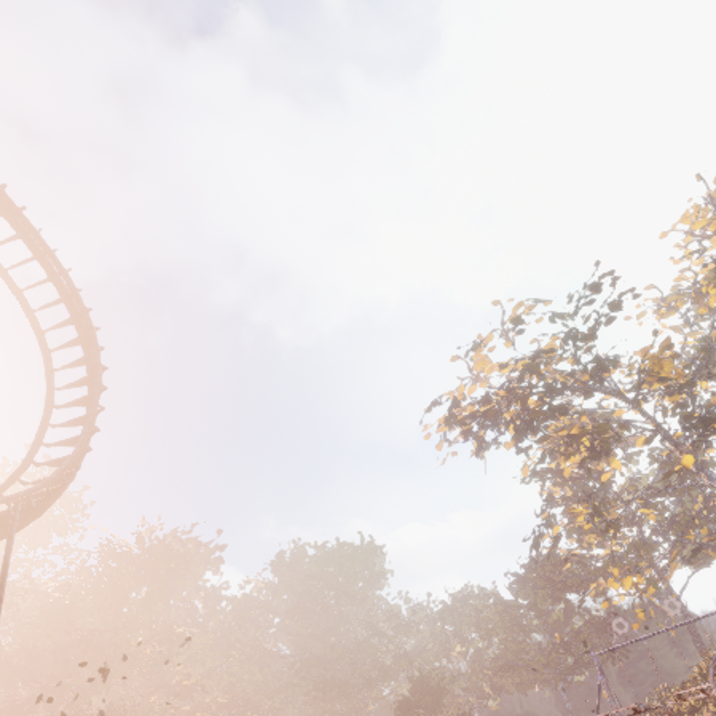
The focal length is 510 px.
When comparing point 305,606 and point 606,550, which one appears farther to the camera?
point 305,606

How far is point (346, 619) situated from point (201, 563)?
82.5 feet

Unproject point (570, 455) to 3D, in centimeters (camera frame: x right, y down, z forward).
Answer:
(1391, 645, 3174)

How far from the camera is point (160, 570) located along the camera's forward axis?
214 feet

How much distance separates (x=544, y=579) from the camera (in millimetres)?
54575

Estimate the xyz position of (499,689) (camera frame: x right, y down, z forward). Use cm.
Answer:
(1725, 4011, 5743)

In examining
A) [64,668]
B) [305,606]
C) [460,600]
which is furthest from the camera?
[460,600]

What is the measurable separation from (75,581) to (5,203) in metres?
64.1

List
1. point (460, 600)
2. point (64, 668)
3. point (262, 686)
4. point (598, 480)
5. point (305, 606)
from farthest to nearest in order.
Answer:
point (262, 686) → point (460, 600) → point (305, 606) → point (598, 480) → point (64, 668)

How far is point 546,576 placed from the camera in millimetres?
54291

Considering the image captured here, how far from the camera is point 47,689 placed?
152ft

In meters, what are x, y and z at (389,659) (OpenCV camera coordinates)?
(3.99, 35.88, 57.80)

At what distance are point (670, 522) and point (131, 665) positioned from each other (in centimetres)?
5576

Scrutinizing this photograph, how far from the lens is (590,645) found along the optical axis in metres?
50.4

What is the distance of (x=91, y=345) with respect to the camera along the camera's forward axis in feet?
64.6

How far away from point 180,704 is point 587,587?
50666 mm

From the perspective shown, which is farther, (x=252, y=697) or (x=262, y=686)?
(x=262, y=686)

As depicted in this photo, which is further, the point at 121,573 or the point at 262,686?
the point at 262,686

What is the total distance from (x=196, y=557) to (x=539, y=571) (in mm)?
43918

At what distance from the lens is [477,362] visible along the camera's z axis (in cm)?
3139

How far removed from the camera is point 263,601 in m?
77.7

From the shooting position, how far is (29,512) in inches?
617

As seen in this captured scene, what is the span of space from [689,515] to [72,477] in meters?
54.6
